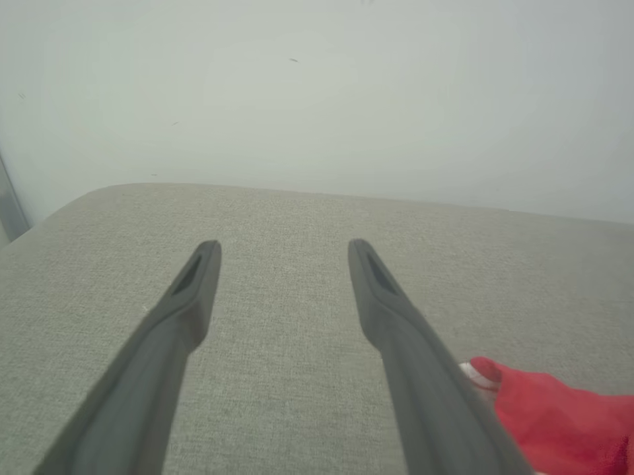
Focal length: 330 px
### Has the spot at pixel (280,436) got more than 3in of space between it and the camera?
Yep.

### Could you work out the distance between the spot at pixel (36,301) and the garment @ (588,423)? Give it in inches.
15.4in.

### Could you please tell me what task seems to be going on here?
The gripper seems to be handling or getting ready to pick up a red cloth item, though the exact task isn't clear.

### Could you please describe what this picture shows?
Two dark gripper fingers are held open over a grey, fabric-like surface, with a crumpled red cloth item with a white edge at the lower right and a pale wall behind.

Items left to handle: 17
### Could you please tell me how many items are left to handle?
There are 17 items left to handle.

